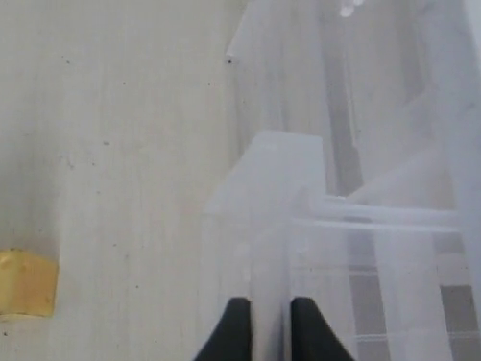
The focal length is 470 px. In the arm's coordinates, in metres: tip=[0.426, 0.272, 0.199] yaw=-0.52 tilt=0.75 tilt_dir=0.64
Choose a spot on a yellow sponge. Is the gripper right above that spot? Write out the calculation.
Yellow sponge: at (12, 282)
Where the gripper would land: (155, 349)
Error right in the image ≈ -0.082 m
Error up in the image ≈ 0.032 m
Image right, in the arm's axes = (cos(yaw), sin(yaw)) = (cos(-0.52), sin(-0.52)) = (0.868, -0.497)
Image up, in the arm's axes = (-sin(yaw), cos(yaw)) = (0.497, 0.868)
Move = error right × image right + error up × image up = -0.082 × (0.868, -0.497) + 0.032 × (0.497, 0.868) = (-0.055, 0.069) m
New position = tip + move = (0.426, 0.272) + (-0.055, 0.069) = (0.371, 0.341) m
Distance to move = √((-0.055)² + 0.069²) = 0.088 m
Lined up (within 0.02 m)? 0.088 ≥ 0.02, so no
